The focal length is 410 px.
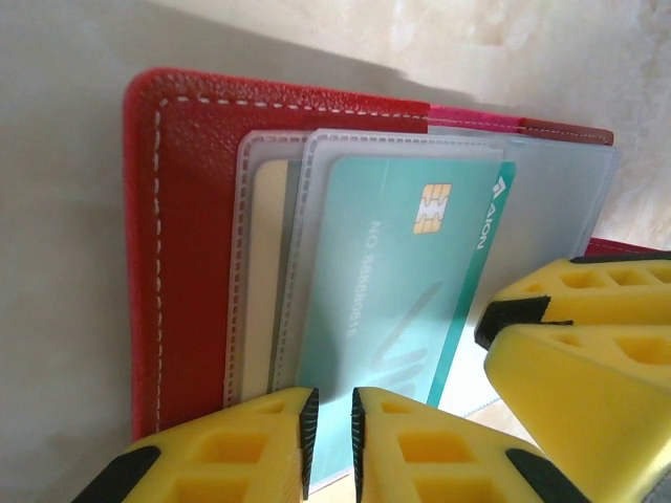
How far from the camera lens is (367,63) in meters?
0.081

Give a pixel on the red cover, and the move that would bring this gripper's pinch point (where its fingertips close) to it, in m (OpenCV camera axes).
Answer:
[194, 241], offset (-0.024, -0.037, -0.022)

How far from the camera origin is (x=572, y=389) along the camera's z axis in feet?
0.283

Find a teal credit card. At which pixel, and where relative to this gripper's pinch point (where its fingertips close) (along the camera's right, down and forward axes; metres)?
[398, 272], offset (0.017, -0.030, 0.011)

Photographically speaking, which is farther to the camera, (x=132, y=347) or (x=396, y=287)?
(x=396, y=287)

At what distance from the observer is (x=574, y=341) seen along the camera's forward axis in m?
0.092

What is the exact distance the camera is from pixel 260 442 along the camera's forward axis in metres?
0.069

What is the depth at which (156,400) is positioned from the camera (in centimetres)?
7.6

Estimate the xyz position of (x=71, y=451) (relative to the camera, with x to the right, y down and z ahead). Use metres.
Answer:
(-0.046, 0.035, 0.073)

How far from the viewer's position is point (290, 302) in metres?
0.090

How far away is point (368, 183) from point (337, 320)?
3.3 cm

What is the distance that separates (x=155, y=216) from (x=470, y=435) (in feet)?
0.204

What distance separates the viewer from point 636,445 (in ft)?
0.255

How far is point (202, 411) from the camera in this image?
0.085 m

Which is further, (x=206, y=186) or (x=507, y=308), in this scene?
(x=507, y=308)

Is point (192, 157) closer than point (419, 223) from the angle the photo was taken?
Yes

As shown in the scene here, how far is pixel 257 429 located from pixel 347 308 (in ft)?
0.122

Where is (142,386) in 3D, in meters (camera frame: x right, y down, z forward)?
(-0.034, 0.024, 0.075)

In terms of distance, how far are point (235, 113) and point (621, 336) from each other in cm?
9.3
